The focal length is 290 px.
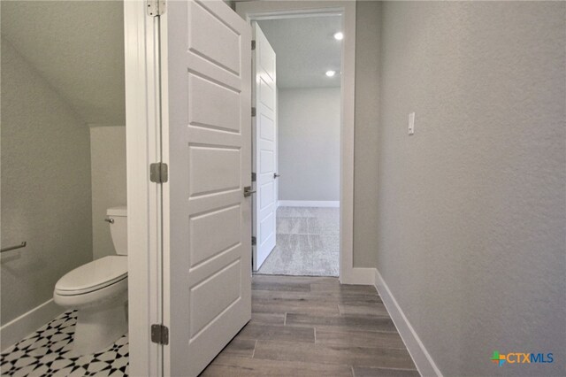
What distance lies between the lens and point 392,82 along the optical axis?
2.08 m

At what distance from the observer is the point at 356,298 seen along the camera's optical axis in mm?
2297

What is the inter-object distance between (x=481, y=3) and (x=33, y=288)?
2.77 meters

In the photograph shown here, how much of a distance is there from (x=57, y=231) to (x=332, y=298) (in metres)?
2.09

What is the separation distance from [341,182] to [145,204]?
67.9 inches

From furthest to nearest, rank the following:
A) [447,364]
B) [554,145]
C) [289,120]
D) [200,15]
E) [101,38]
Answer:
[289,120], [101,38], [200,15], [447,364], [554,145]

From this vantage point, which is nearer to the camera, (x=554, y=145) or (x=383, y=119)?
(x=554, y=145)

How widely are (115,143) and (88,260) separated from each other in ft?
3.20

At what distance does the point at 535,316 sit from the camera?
758mm

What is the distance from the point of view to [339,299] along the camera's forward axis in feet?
7.48

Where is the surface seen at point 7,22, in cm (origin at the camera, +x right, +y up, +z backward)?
(-160, 96, -167)

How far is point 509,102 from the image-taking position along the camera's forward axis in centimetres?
84

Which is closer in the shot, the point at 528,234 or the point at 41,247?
the point at 528,234

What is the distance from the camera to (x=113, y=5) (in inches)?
66.6

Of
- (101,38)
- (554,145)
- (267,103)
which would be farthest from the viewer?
(267,103)

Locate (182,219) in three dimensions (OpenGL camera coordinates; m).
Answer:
(-0.48, -0.15, -1.37)

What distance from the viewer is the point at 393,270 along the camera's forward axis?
2.00 metres

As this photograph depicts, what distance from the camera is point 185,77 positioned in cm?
136

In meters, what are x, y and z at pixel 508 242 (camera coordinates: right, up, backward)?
(0.67, -0.16, -0.85)

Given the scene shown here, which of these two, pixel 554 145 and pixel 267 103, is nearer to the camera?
pixel 554 145

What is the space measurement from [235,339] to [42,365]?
40.4 inches

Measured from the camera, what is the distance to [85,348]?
5.47 ft

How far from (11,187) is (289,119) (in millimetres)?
5679
